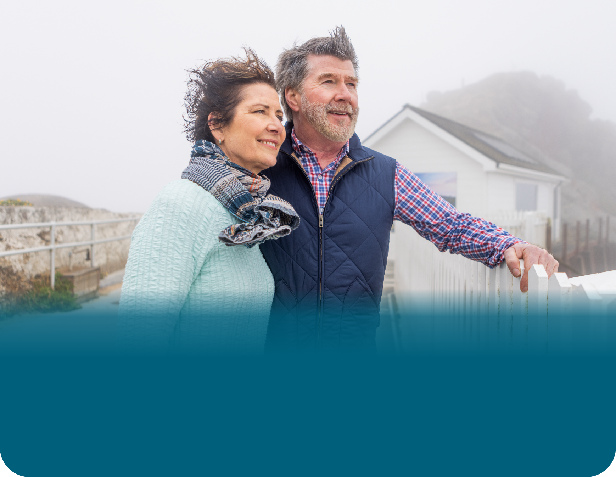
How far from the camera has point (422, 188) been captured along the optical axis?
7.24ft

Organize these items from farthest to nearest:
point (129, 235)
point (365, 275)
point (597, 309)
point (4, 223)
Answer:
1. point (129, 235)
2. point (4, 223)
3. point (365, 275)
4. point (597, 309)

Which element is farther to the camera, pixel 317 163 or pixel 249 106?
pixel 317 163

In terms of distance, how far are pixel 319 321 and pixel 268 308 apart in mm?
410

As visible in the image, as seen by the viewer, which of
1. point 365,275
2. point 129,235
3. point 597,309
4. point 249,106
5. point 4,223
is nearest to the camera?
point 597,309

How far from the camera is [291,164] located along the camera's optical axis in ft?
6.91

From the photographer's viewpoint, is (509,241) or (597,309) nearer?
(597,309)

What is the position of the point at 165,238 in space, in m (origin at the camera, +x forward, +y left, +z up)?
(1.32, 0.43, 0.00)

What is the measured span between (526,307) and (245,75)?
1.31 m

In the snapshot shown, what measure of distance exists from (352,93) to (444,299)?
2.03 meters

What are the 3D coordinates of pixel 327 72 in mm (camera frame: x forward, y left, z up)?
(2217, -97, 834)

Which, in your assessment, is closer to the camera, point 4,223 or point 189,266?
point 189,266

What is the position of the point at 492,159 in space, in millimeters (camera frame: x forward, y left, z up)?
(12508, -5247, 2249)

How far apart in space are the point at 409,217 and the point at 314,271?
0.60 metres

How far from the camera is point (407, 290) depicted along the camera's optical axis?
7297mm

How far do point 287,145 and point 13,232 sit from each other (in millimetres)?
7443

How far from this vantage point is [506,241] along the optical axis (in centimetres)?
186

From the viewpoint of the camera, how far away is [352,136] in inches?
90.3

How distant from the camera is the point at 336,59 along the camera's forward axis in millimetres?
2236

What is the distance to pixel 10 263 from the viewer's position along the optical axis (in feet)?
24.0

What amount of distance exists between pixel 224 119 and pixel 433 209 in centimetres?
114

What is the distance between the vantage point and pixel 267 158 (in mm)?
1634

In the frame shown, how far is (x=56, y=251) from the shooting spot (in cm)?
905
